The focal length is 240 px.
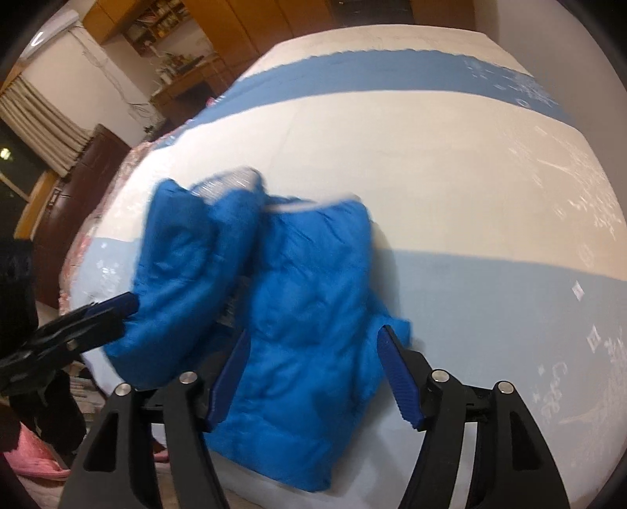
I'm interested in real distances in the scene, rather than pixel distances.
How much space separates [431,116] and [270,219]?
0.294 meters

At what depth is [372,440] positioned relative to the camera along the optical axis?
0.167m

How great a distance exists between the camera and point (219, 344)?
21.6cm

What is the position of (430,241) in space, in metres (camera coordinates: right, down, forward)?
(0.117, -0.025, 0.221)

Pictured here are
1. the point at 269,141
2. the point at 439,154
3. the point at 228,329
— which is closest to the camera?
the point at 228,329

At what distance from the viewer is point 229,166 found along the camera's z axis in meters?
0.385

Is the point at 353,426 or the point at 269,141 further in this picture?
the point at 269,141

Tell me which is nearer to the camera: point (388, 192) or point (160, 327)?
point (160, 327)

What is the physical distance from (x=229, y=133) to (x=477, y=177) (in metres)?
0.469

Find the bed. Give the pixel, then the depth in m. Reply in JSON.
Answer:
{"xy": [450, 163], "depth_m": 0.245}

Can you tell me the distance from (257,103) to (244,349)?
55.7cm

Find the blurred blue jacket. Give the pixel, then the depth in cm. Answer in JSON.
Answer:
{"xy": [282, 313], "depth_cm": 18.8}

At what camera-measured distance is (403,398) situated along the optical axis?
0.248 feet

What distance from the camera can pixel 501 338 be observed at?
162mm

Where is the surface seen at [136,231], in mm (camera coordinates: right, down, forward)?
(-405, -79, 436)

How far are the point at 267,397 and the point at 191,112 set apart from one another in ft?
9.815

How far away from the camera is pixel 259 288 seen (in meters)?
0.212

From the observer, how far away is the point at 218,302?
20.5cm

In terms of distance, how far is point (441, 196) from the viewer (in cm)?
23.5
